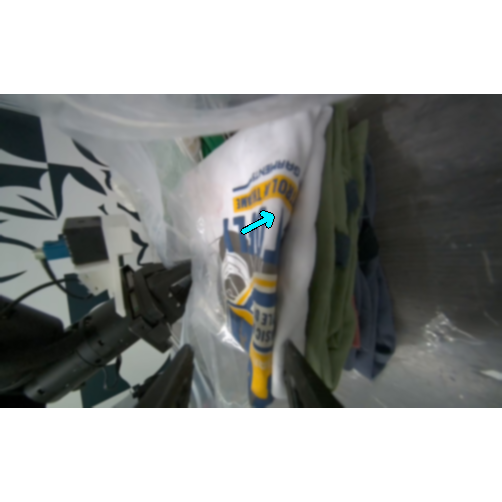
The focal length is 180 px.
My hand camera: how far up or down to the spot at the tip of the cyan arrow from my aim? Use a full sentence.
Relative to where the jaws point in the wrist view, the spot at the tip of the cyan arrow is 6.2 cm up.

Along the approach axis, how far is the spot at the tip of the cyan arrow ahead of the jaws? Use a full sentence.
Only counting the approach direction, the spot at the tip of the cyan arrow is forward of the fingertip plane by 2.7 cm.

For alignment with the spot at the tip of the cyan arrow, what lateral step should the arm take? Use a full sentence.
The lateral move that lines the hand up with the spot at the tip of the cyan arrow is 1.3 cm to the right.

